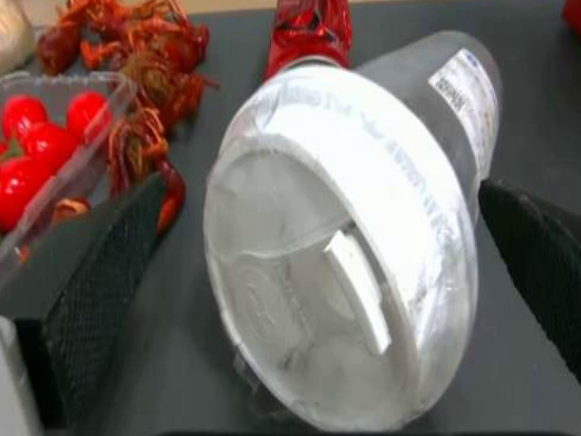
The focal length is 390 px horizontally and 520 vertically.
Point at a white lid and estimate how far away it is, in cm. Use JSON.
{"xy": [339, 228], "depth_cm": 9.1}
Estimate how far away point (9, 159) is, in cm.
20.4
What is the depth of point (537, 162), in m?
0.21
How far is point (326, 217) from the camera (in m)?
0.09
